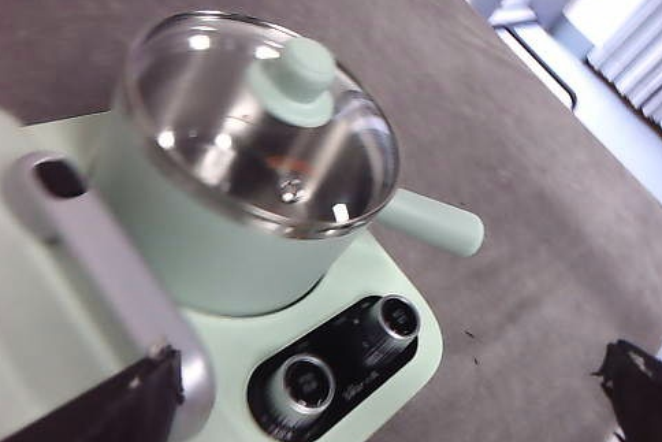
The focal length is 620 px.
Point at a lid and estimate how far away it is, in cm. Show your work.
Location: (249, 114)
Edges: (126, 72), (396, 174)
Size in the image = √((396 - 126)² + (174 - 72)²) = 289 px
Physical size ≈ 15.3 cm
Depth = focal length · physical size / size in the image = 620 · 15.3 / 289 = 32.8 cm
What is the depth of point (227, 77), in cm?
34.6
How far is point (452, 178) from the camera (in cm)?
66.1
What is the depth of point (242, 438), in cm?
28.4
